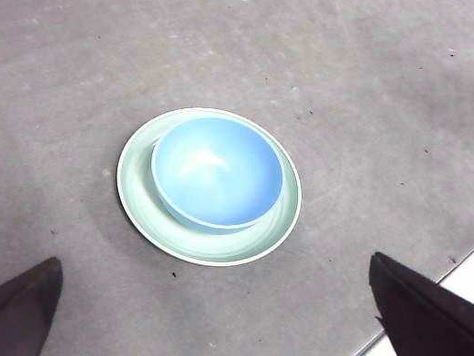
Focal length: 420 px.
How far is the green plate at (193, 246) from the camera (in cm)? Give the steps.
Real span: about 19.8 cm
Edges: (125, 145), (292, 228)
Apparent span = sqrt((292 - 125)^2 + (228 - 145)^2) = 186 px
Depth = focal length * real span / apparent span = 420 * 19.8 / 186 = 44.7 cm
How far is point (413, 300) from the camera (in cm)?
9.6
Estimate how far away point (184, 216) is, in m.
0.392
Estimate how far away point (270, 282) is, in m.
0.419
